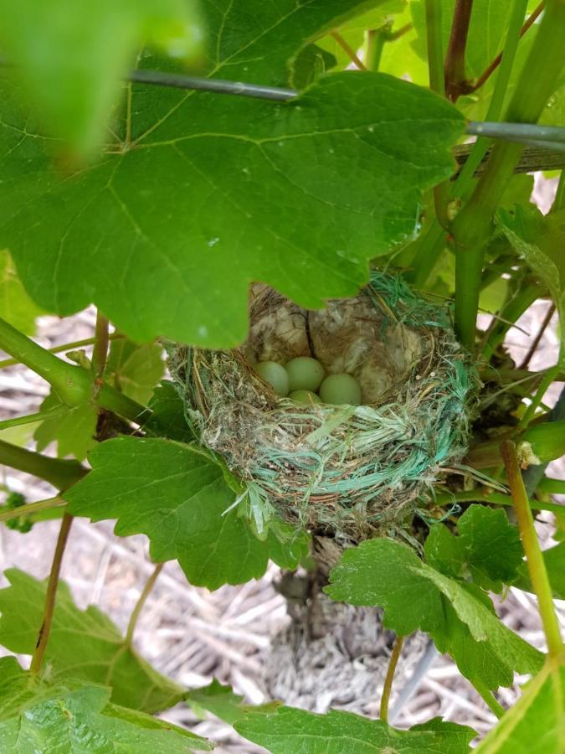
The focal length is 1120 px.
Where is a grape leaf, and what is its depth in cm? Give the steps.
Location: (172, 508)
Edges: (90, 456), (295, 563)
Size in pixels = sqrt((295 - 90)**2 + (563 - 456)**2) = 231 px
Physical size ~ 8.4 cm
Depth = focal length * physical size / size in pixels = 1120 * 8.4 / 231 = 40.7 cm
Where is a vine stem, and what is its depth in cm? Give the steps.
Location: (51, 595)
Edges: (34, 673), (66, 513)
Size in pixels = sqrt((66 - 34)**2 + (673 - 513)**2) = 163 px
Physical size ~ 6.2 cm
Depth = focal length * physical size / size in pixels = 1120 * 6.2 / 163 = 42.6 cm
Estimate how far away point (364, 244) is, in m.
0.321
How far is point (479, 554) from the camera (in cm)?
37.8
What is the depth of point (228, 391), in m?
0.418
